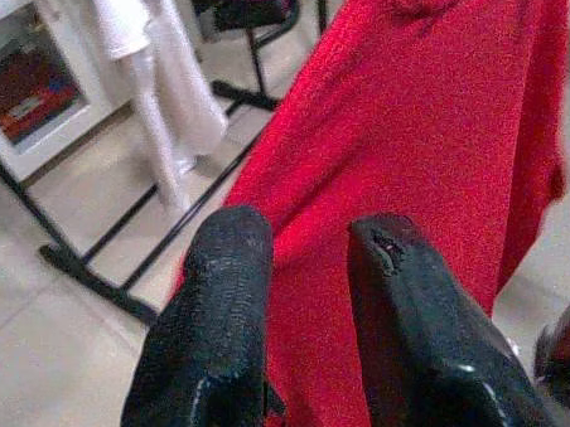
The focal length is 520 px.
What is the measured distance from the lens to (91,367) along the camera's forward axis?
3.112 ft

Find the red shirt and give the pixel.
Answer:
[424,132]

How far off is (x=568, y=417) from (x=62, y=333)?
861 millimetres

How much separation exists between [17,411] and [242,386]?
3.406 feet

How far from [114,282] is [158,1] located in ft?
1.869

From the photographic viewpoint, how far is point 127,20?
734 mm

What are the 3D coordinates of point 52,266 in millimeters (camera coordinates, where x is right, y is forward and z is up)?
(-509, 1101, -116)

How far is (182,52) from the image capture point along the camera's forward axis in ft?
2.965

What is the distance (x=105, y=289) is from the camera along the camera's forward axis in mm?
1018

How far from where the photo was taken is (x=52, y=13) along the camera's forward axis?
1107 mm

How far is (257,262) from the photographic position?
77 mm

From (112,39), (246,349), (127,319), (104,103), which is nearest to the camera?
(246,349)

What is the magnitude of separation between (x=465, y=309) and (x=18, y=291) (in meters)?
1.177

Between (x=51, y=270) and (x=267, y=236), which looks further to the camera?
(x=51, y=270)

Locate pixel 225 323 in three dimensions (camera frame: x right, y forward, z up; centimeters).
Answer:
(-0.7, 6.4, -1.4)

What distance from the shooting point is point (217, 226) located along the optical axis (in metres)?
0.083

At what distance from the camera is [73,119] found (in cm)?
127.1
